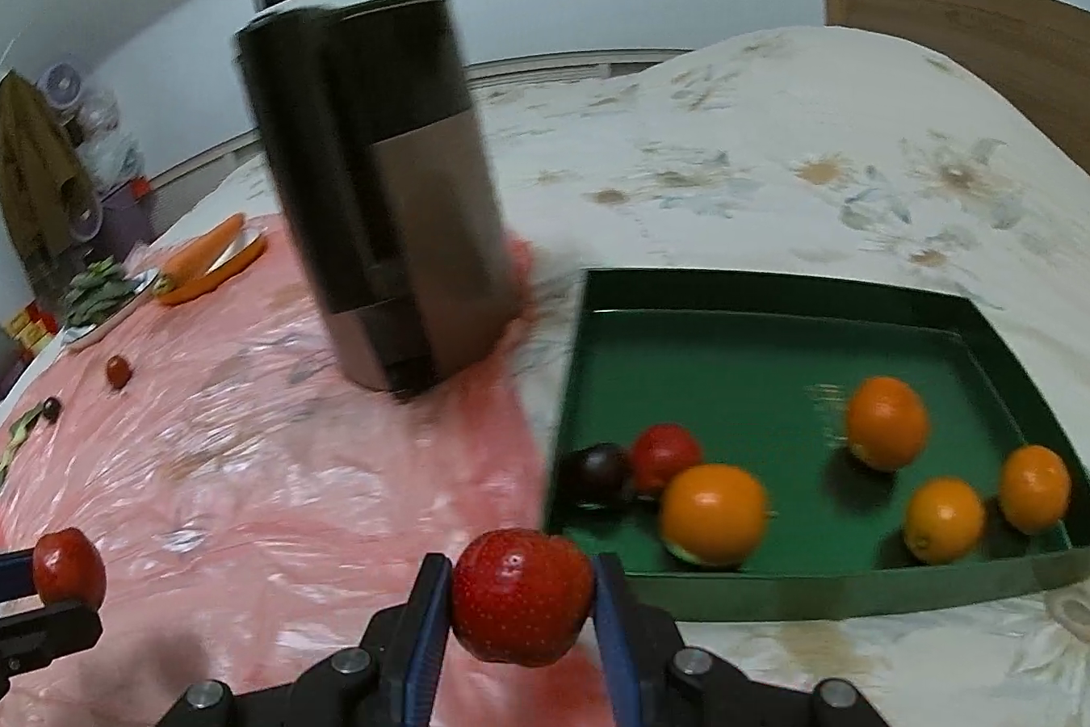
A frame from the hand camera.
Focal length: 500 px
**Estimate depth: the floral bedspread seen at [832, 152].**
45 cm

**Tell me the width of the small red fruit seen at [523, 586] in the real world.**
3 cm

